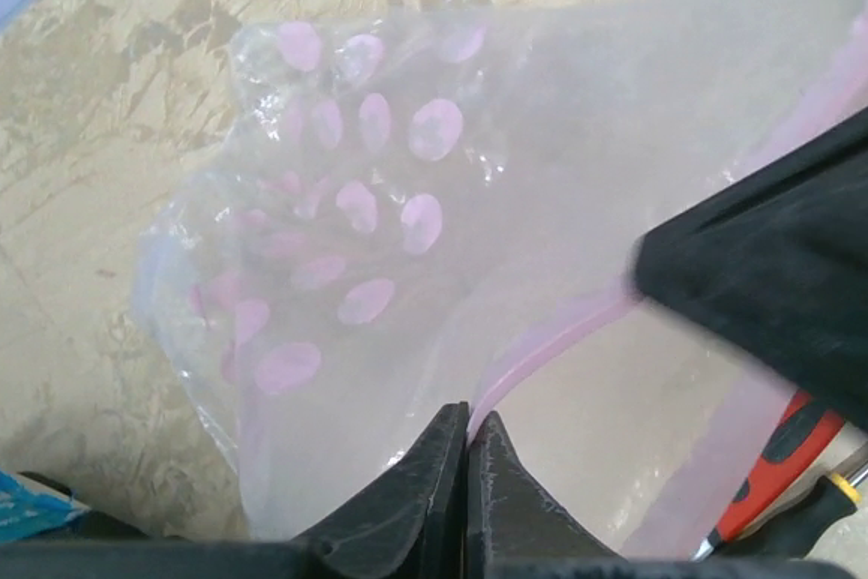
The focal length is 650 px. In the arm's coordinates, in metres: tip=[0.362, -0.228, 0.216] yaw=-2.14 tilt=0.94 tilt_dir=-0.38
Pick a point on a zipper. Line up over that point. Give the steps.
Zipper: at (552, 342)
Going straight down, the gripper lands at: (582, 386)
Offset right in the picture ≈ -0.016 m
Offset up in the picture ≈ 0.023 m
Picture right, in the arm's axes = (cos(yaw), sin(yaw)) = (cos(-2.14), sin(-2.14)) = (-0.539, -0.842)
Picture up, in the arm's axes = (-sin(yaw), cos(yaw)) = (0.842, -0.539)
Move = offset right × picture right + offset up × picture up = -0.016 × (-0.539, -0.842) + 0.023 × (0.842, -0.539) = (0.028, 0.001) m
Target = tip + move = (0.362, -0.228) + (0.028, 0.001) = (0.390, -0.227) m
Distance to move = √(0.028² + 0.001²) = 0.028 m
Lined up before moving (within 0.02 m)? 0.028 ≥ 0.02, so no
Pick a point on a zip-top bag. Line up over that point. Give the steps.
Zip-top bag: at (356, 219)
Going straight down, the gripper lands at: (582, 386)
Offset right in the picture ≈ -0.130 m
Offset up in the picture ≈ 0.094 m
Picture right, in the arm's axes = (cos(yaw), sin(yaw)) = (cos(-2.14), sin(-2.14)) = (-0.539, -0.842)
Picture up, in the arm's axes = (-sin(yaw), cos(yaw)) = (0.842, -0.539)
Move = offset right × picture right + offset up × picture up = -0.130 × (-0.539, -0.842) + 0.094 × (0.842, -0.539) = (0.149, 0.059) m
Target = tip + move = (0.362, -0.228) + (0.149, 0.059) = (0.511, -0.169) m
Distance to move = √(0.149² + 0.059²) = 0.160 m
Lined up before moving (within 0.02 m)? 0.160 ≥ 0.02, so no
